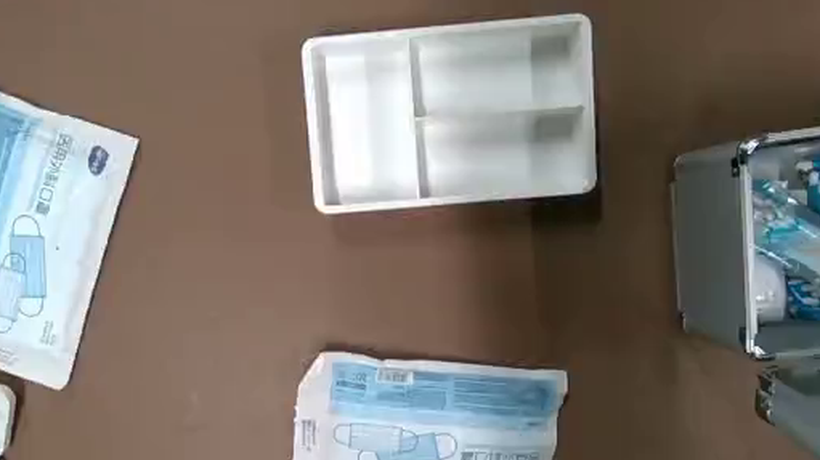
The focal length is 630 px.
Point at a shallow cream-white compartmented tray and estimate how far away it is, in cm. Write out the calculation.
Location: (459, 114)
Edges: (309, 125), (592, 102)
Span in the image = √((592 - 309)² + (125 - 102)²) = 284 px
Real span ≈ 23.4 cm
Distance = focal length · real span / span in the image = 630 · 23.4 / 284 = 51.9 cm
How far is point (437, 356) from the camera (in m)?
0.574
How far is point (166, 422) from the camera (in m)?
0.593
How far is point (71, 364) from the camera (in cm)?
58.5
